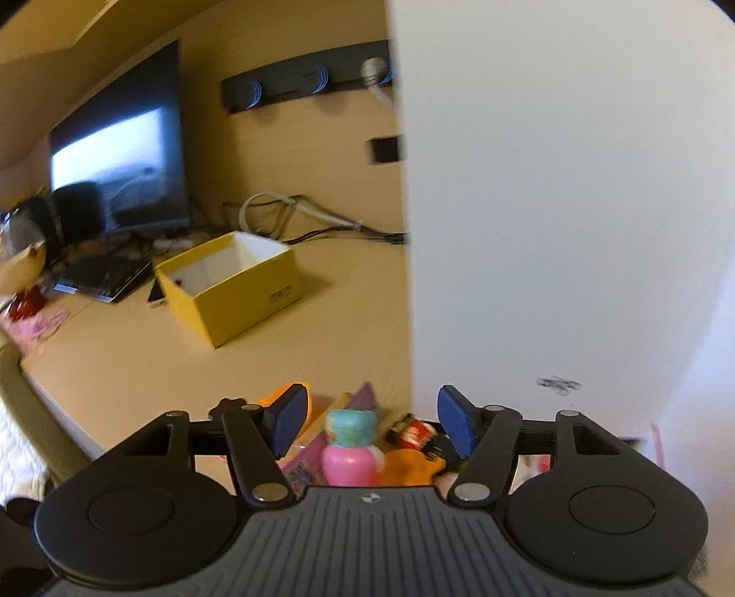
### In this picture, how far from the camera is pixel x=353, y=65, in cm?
around 50.9 centimeters

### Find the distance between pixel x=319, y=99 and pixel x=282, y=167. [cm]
around 17.6 centimeters

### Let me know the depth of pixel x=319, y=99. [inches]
around 22.9 inches

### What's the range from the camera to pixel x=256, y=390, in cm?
around 36.7 centimeters

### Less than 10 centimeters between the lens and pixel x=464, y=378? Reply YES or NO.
NO

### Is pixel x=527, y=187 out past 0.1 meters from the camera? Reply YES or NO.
YES

